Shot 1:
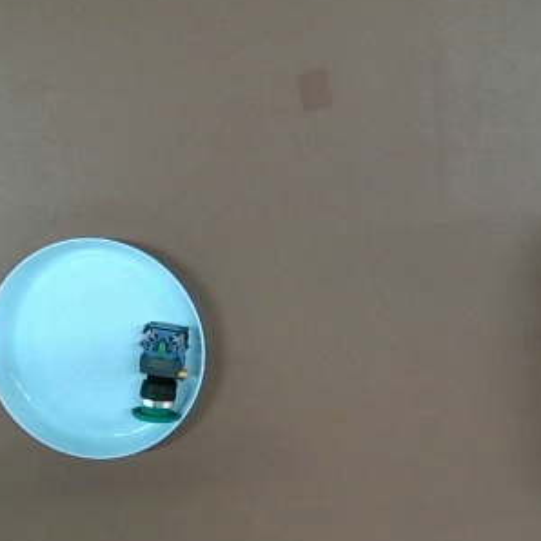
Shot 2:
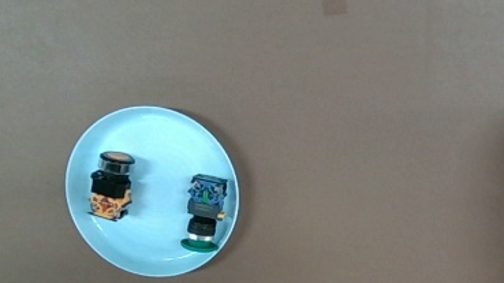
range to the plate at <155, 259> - 59.3 cm.
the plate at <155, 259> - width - 18.4 cm.
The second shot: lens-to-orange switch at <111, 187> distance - 54.7 cm.
